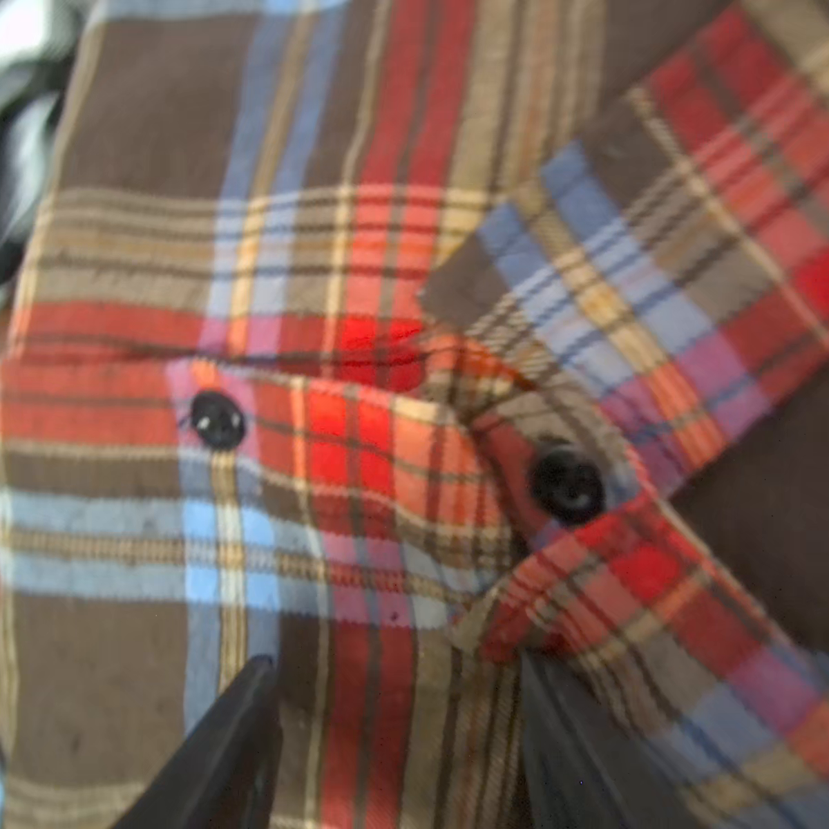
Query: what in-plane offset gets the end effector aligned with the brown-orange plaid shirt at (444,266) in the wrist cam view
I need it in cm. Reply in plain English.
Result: Translate 1 cm right and 7 cm up.
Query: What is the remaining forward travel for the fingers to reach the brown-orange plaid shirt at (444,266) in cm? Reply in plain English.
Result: About 4 cm, forward only.
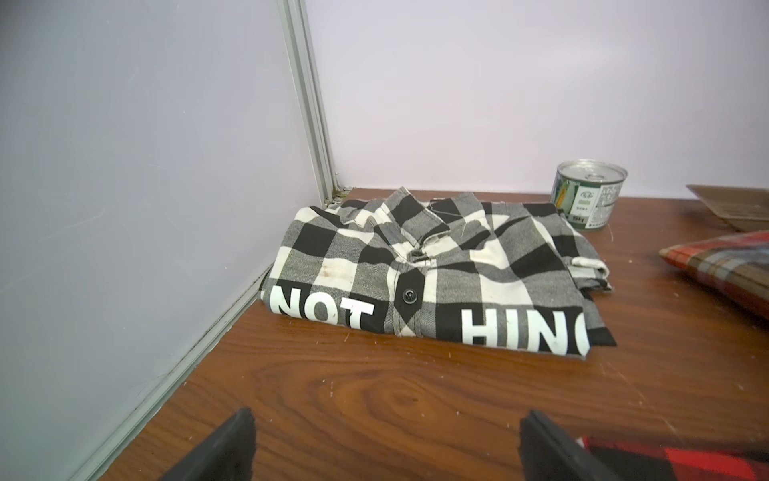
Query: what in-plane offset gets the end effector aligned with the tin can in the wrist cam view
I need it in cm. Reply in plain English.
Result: Translate 24 cm right and 1 cm up.
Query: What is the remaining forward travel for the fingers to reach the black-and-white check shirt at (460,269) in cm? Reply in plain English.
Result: About 16 cm, forward only.
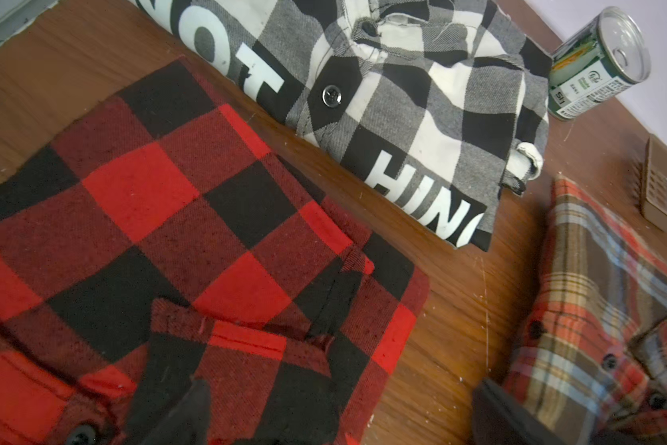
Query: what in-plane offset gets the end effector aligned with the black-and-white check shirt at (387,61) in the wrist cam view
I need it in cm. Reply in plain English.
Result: Translate 3 cm right and 9 cm up.
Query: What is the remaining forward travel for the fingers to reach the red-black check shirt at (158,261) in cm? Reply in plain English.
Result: About 4 cm, forward only.
